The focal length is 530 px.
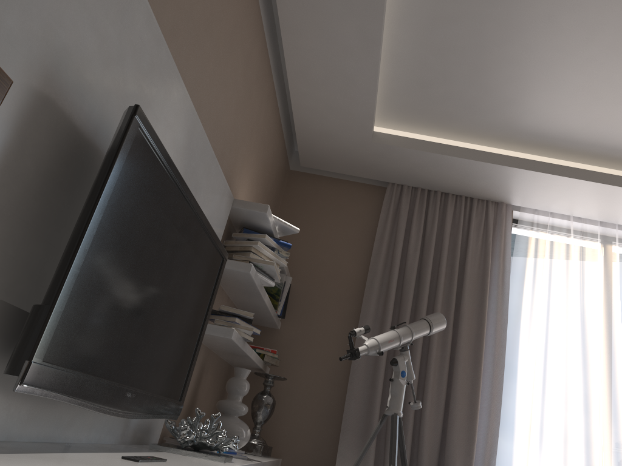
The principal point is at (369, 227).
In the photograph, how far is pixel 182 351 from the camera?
1.97 meters

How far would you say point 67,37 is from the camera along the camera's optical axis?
4.01ft

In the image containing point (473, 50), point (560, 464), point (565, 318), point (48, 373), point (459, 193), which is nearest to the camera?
point (48, 373)

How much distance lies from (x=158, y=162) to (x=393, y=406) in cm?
201

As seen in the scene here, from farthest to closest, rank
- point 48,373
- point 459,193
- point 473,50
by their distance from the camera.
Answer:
1. point 459,193
2. point 473,50
3. point 48,373

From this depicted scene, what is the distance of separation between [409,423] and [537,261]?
5.09 ft

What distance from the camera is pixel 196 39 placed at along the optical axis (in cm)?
203

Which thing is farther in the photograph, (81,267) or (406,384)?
(406,384)

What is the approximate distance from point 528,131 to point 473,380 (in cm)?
171

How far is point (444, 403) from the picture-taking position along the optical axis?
3530 mm

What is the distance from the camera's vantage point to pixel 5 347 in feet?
3.95

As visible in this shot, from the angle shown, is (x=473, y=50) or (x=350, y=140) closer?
(x=473, y=50)

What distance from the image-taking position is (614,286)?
3994mm

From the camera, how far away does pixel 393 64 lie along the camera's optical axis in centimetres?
323

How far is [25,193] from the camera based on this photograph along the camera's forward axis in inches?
46.2

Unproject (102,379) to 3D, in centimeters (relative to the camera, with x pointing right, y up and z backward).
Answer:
(-69, -39, -139)

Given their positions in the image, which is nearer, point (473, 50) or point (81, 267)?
point (81, 267)

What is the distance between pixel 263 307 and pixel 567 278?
2257 mm

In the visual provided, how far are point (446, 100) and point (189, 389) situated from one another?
2295mm

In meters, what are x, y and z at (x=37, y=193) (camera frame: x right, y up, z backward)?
(-0.76, 0.08, -1.22)

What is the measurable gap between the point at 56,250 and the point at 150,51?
67 cm

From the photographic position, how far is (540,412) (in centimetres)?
368

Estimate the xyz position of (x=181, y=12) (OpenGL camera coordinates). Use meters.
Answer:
(-0.66, 0.75, -1.86)
